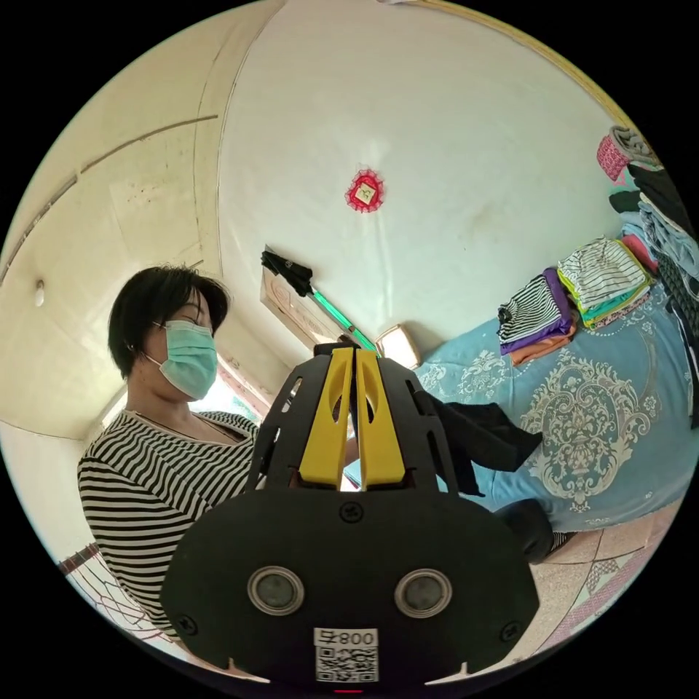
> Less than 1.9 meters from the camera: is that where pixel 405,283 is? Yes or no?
Yes
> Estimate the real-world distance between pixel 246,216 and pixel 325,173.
1.31 meters
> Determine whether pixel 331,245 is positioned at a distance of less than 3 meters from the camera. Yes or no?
Yes
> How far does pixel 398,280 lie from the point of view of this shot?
1.44 meters
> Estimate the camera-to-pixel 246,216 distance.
1.85 meters
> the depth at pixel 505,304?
0.92 meters
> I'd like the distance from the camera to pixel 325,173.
1.11 meters
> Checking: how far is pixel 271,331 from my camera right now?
3.37 meters
